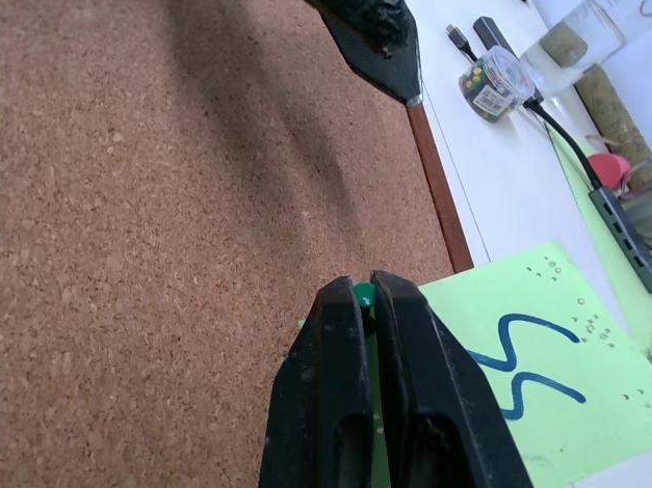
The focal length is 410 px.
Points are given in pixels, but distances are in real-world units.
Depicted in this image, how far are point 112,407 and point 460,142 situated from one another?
281 mm

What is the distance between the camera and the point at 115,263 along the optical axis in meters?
0.139

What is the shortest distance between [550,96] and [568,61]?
3.9 cm

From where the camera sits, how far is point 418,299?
0.084 metres

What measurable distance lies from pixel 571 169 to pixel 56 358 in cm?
44.3

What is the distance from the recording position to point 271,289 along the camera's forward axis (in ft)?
0.550

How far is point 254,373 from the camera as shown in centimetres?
14.9

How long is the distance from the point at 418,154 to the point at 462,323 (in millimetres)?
180

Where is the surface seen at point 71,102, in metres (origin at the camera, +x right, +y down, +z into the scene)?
(-0.098, -0.055, 0.156)

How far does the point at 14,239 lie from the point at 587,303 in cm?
17.6

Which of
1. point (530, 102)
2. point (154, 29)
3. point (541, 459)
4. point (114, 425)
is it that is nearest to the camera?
point (541, 459)

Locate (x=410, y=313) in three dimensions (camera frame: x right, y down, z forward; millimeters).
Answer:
(16, 13, 78)

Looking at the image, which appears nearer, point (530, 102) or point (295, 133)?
point (295, 133)

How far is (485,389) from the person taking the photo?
64mm

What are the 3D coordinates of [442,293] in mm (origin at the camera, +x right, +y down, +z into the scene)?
(33, 14, 117)

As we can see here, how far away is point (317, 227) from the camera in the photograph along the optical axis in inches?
7.70

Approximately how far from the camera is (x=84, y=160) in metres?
0.149

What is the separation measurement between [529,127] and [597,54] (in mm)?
109

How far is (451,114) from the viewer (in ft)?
1.058

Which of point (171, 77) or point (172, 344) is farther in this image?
point (171, 77)

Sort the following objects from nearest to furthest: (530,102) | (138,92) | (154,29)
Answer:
1. (138,92)
2. (154,29)
3. (530,102)

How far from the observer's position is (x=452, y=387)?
6.3cm

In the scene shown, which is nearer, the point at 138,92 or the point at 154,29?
the point at 138,92
